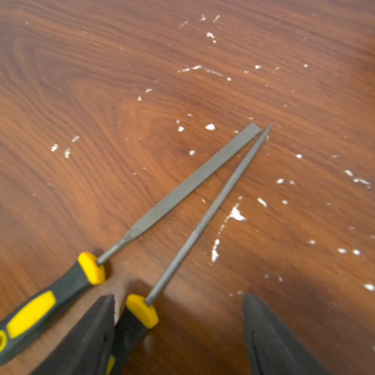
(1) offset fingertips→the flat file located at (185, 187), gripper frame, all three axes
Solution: Right: 0.4 inches; up: 1.3 inches; forward: 1.8 inches.
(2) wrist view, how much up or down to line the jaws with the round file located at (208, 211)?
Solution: Up: 1.0 inches.
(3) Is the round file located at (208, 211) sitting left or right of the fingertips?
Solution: Right.
